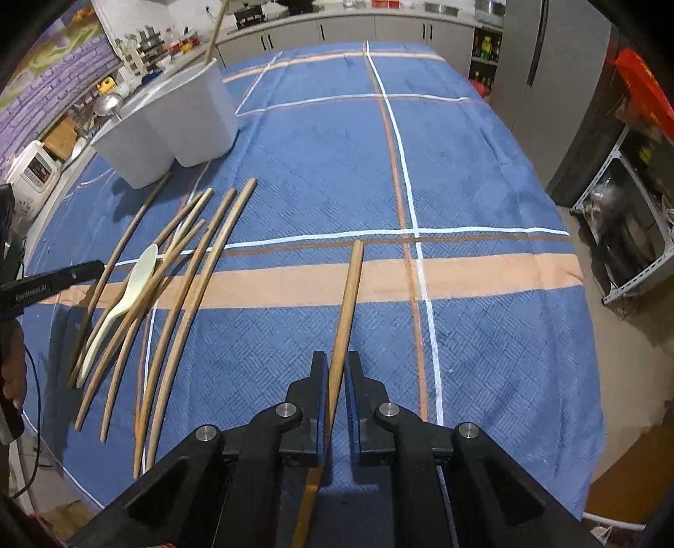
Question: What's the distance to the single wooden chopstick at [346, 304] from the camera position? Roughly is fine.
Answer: 0.14 m.

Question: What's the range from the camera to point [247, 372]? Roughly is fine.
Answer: 0.14 m.

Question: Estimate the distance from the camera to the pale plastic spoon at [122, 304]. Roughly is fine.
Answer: 0.16 m.

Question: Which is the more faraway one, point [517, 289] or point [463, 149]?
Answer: Point [463, 149].

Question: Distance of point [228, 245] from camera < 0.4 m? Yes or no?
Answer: Yes.

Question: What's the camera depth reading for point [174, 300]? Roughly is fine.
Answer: 0.16 m.

